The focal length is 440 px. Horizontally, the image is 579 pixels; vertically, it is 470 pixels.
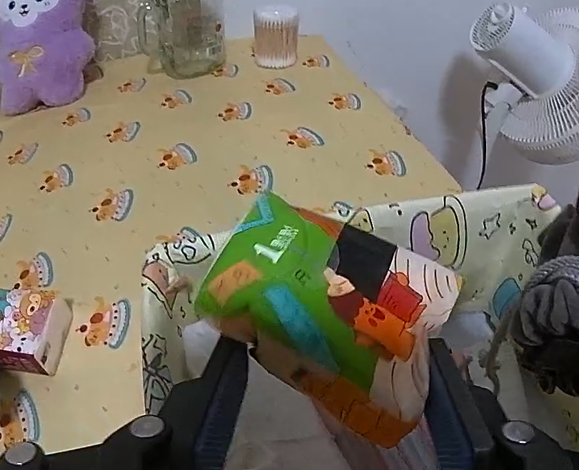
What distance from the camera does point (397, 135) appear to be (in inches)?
16.12

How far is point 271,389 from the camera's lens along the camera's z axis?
0.537ft

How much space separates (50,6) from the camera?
406 millimetres

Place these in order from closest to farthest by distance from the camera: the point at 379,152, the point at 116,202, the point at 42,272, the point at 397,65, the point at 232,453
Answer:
the point at 232,453
the point at 42,272
the point at 116,202
the point at 379,152
the point at 397,65

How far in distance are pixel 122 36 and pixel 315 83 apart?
292 mm

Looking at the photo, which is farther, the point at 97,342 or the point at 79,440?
the point at 97,342

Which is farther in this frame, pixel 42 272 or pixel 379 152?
pixel 379 152

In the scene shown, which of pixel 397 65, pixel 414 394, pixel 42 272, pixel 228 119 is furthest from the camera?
pixel 397 65

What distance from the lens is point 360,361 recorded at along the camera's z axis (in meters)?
0.10

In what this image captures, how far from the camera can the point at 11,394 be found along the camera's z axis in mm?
219

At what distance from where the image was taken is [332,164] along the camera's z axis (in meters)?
0.37

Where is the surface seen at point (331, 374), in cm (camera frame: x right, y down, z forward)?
(0.9, 3.3, 9.9)

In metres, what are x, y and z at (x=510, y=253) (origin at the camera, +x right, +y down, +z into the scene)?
(0.119, 0.010, 0.217)

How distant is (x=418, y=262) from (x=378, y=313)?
2.4cm

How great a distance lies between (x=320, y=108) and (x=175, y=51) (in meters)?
0.20

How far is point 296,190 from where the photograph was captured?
1.145 ft

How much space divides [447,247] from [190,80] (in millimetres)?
405

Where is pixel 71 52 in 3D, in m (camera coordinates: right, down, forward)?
(-0.263, -0.213, 0.443)

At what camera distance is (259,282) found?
0.341 ft

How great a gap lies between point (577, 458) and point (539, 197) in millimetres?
162

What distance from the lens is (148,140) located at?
0.41m

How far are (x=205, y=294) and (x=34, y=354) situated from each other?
0.566 feet

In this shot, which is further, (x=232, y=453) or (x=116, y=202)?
(x=116, y=202)
